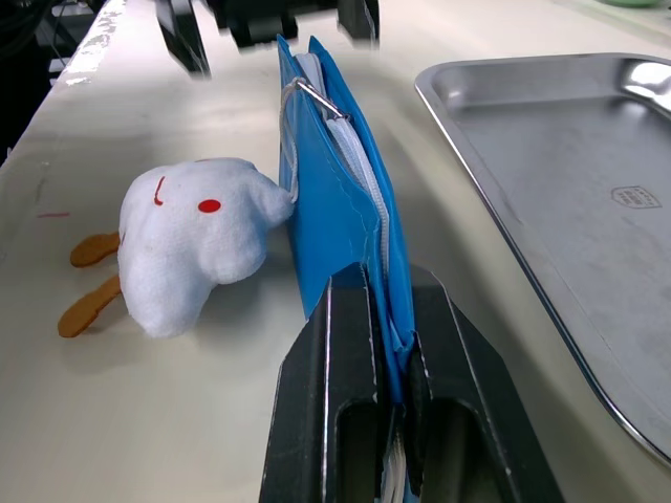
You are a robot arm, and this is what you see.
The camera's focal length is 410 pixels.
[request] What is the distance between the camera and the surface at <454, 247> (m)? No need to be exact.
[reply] 0.20 m
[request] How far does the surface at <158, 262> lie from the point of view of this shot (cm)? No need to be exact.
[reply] 14 cm
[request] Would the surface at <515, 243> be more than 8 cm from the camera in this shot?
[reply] yep
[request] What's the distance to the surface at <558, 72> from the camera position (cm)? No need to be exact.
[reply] 30 cm
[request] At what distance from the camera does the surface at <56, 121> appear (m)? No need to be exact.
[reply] 0.30 m
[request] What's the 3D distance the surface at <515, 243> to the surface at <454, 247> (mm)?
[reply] 28 mm
